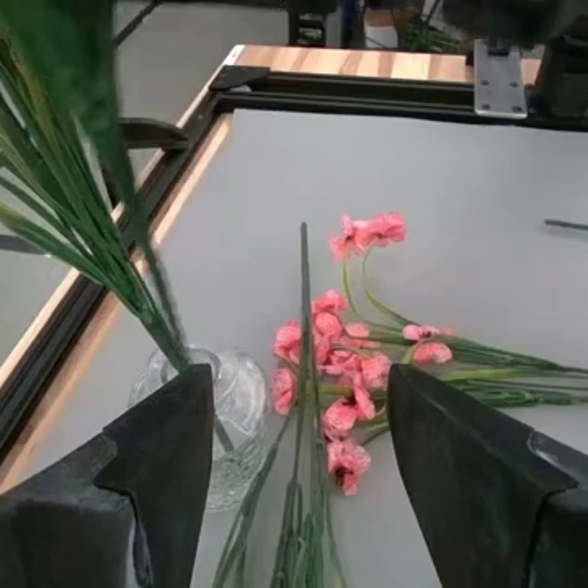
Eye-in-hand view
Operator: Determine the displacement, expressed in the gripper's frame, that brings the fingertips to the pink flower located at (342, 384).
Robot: right 1.8 in; down 4.2 in; forward 7.7 in
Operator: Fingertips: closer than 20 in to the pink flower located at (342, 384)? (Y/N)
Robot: Y
